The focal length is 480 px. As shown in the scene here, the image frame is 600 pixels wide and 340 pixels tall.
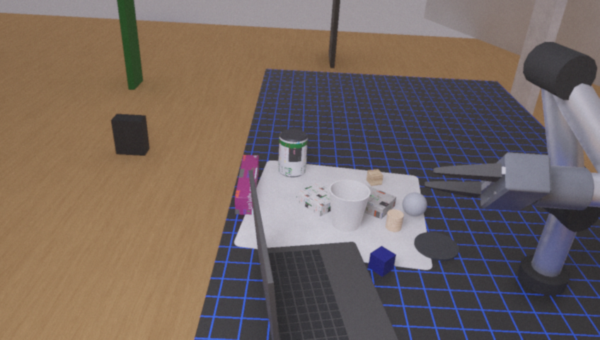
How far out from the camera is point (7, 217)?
205.9 cm

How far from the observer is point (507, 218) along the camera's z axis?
115.8 centimetres

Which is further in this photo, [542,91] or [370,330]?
[370,330]

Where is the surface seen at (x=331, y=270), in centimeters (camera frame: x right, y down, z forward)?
(6.2, 19.6, 94.6)

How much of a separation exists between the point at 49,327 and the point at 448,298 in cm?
129.4

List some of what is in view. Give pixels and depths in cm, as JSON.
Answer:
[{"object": "can", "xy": [292, 152], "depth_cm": 123.6}, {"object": "box", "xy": [244, 186], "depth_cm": 113.5}, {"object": "cylinder", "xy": [394, 220], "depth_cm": 107.0}, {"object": "laptop", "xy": [318, 290], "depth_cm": 89.4}]

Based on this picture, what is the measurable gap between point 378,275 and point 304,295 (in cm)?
16.7

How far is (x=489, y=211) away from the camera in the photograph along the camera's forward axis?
1.181m

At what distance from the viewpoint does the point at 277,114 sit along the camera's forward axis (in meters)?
1.645

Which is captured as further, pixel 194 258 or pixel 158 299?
pixel 194 258

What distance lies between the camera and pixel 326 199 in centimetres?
113.8

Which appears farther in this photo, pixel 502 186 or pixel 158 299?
pixel 158 299

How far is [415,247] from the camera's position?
1.038 meters

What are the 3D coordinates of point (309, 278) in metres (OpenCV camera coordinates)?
(0.018, 0.206, 0.923)

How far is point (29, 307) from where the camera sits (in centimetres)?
163.1

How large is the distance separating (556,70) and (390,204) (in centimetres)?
52.8

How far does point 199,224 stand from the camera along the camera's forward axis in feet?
6.832

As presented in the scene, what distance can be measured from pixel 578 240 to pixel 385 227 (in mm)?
436
